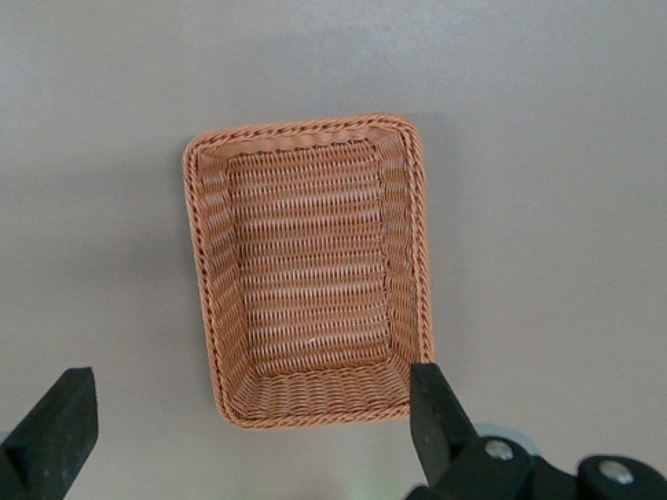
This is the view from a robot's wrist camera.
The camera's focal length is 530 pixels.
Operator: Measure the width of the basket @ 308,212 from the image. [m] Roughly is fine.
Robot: 0.24 m
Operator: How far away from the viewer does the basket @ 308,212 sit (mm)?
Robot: 608 mm
